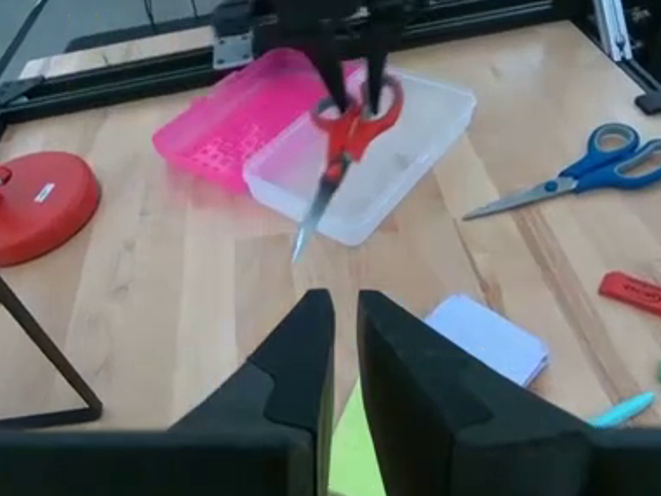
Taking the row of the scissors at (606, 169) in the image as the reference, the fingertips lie below it.
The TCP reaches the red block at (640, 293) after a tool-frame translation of 22.7 cm right, 12.4 cm down and 24.9 cm forward.
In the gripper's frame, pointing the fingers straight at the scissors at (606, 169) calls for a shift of 25.0 cm right and 6.6 cm down.
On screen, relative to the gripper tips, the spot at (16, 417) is lower.
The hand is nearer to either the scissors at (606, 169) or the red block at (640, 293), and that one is the red block.
